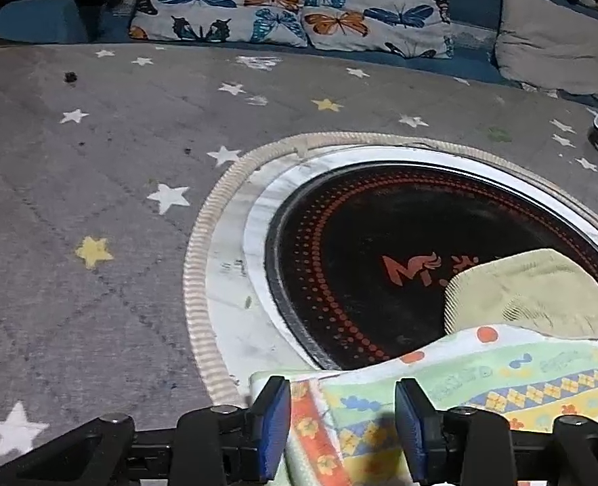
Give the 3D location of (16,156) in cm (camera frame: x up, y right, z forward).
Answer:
(6.1, -19.6, 30.7)

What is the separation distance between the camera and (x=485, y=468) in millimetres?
76

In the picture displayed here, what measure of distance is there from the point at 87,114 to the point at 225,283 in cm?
21.7

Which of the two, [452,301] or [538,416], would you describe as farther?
[452,301]

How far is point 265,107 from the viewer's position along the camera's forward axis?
407mm

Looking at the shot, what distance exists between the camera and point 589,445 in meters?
0.08

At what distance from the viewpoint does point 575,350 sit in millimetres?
210

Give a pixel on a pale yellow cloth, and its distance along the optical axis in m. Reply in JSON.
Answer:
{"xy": [530, 292], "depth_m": 0.253}

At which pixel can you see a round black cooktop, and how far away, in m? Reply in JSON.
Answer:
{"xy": [374, 251], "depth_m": 0.284}

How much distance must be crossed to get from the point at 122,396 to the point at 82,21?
1443 millimetres

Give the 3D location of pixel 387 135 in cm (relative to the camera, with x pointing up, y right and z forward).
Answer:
(8.6, 7.0, 39.5)

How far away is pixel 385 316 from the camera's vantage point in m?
0.24

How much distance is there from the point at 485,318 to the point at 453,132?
231 millimetres

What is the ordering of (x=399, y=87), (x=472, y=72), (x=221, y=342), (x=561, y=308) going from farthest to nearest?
(x=472, y=72)
(x=399, y=87)
(x=561, y=308)
(x=221, y=342)

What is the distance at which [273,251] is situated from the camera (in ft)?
0.89

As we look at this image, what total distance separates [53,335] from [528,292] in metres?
0.24

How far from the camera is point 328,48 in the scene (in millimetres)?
1651

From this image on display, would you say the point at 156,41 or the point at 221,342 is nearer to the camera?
the point at 221,342

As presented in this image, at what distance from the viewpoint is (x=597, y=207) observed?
1.197ft
